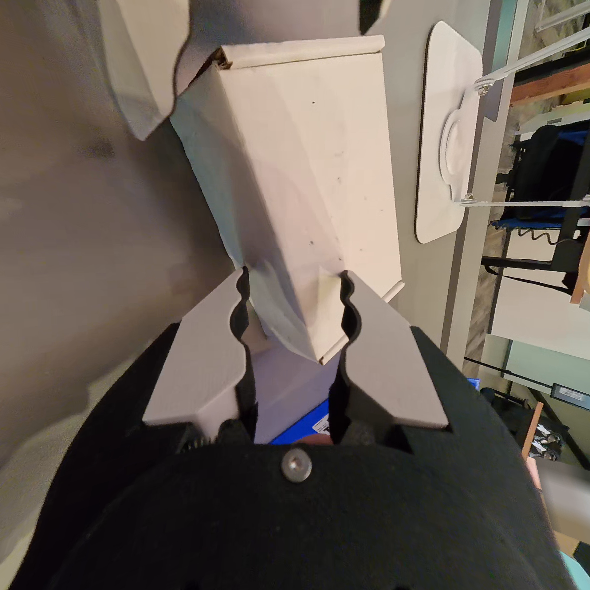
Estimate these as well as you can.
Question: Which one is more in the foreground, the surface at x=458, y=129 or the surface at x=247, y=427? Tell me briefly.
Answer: The surface at x=247, y=427, by the look of it.

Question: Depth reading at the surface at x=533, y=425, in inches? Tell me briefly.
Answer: Close to 72.3 in.

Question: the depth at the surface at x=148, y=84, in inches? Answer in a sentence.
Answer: Its depth is about 3.2 in.

